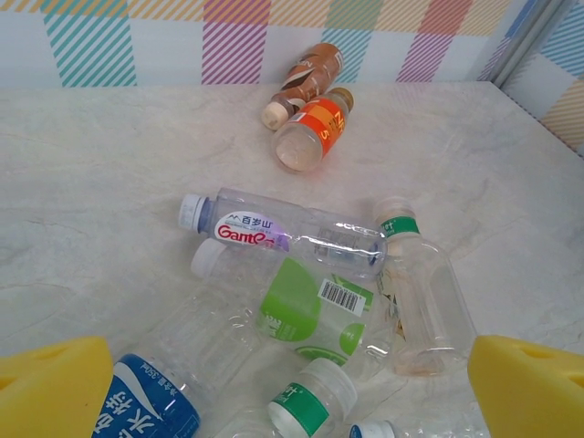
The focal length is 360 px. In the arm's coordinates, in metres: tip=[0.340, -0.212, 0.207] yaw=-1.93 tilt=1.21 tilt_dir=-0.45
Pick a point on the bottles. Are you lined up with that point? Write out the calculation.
Bottles: pixel (301, 311)
Where the gripper would land if it went straight down: below the image
Error right in the image ≈ 0.040 m
Error up in the image ≈ 0.085 m
Image right, in the arm's axes = (cos(yaw), sin(yaw)) = (cos(-1.93), sin(-1.93)) = (-0.352, -0.936)
Image up, in the arm's axes = (-sin(yaw), cos(yaw)) = (0.936, -0.352)
Move = error right × image right + error up × image up = 0.040 × (-0.352, -0.936) + 0.085 × (0.936, -0.352) = (0.065, -0.067) m
New position = tip + move = (0.340, -0.212) + (0.065, -0.067) = (0.405, -0.279) m
Length of the move = √(0.065² + (-0.067)²) = 0.093 m
Lined up (within 0.02 m)? 0.093 ≥ 0.02, so no
